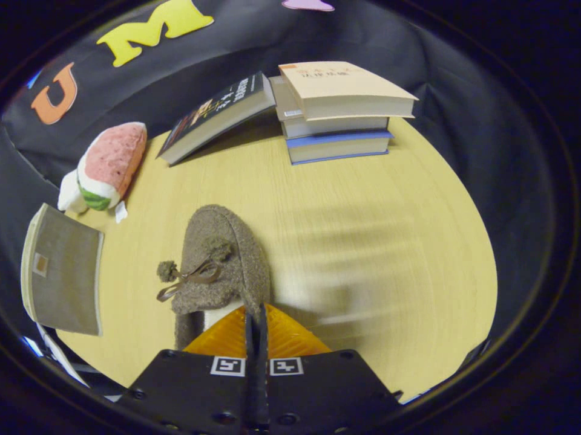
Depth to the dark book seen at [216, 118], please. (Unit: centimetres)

The depth is 26.0 centimetres.

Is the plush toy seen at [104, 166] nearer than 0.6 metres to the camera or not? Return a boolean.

True

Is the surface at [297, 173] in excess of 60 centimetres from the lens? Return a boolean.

False

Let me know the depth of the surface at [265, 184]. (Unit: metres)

Estimated at 0.281 metres.

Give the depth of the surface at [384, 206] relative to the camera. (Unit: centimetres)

I'd estimate 23.3 centimetres.

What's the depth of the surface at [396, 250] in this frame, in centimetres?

Its depth is about 19.8 centimetres.

